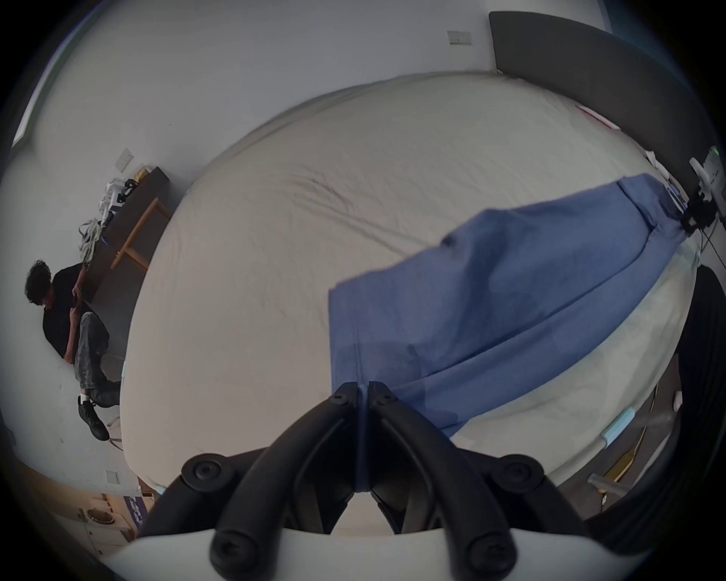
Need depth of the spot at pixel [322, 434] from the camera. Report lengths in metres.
0.065 m
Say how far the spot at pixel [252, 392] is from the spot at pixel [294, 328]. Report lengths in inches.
3.5 in
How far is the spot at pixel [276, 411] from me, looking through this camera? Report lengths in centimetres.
18.3 cm
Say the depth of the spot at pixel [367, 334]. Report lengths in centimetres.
18.3 cm
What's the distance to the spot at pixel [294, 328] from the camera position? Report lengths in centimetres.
22.1 cm
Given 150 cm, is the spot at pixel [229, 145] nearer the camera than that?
yep
